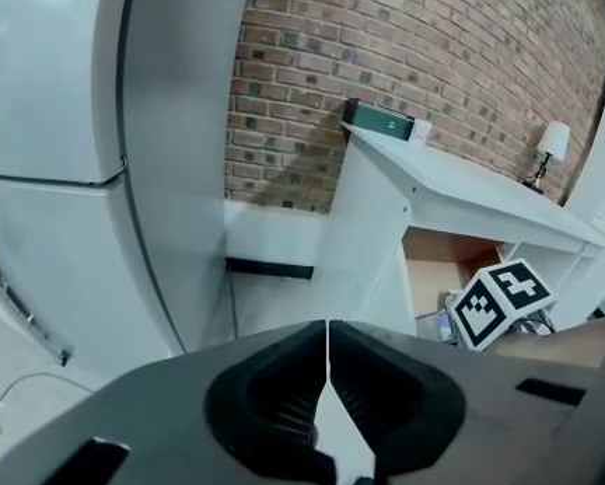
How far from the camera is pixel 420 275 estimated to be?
0.45 metres

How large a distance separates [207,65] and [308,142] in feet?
1.49

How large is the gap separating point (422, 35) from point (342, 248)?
84.9 centimetres

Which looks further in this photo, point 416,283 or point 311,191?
point 311,191

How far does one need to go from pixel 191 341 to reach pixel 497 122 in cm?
151.8

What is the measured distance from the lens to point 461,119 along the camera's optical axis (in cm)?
67.1

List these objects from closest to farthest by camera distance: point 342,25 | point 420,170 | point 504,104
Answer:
point 420,170 → point 342,25 → point 504,104

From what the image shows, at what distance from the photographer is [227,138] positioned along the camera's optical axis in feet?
2.42

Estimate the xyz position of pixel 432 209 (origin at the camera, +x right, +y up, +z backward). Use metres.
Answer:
(0.195, 0.047, -0.280)

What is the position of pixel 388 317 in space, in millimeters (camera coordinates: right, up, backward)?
(149, -136, -348)

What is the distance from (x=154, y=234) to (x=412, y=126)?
75.2 centimetres

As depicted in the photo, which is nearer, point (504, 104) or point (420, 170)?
point (420, 170)

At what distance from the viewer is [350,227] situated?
1.878 feet

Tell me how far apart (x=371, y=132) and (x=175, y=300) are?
686 mm

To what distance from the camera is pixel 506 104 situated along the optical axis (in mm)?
598

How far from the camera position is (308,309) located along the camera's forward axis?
99.9 centimetres

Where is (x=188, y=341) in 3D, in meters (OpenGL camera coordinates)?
(-0.320, -0.278, -0.545)

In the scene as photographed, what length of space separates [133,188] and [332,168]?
0.71m

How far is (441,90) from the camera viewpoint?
606 mm

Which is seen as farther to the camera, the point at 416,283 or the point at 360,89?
the point at 360,89

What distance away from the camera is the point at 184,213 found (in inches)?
18.51

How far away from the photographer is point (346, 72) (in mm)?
593

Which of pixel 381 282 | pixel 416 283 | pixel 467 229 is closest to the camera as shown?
pixel 467 229
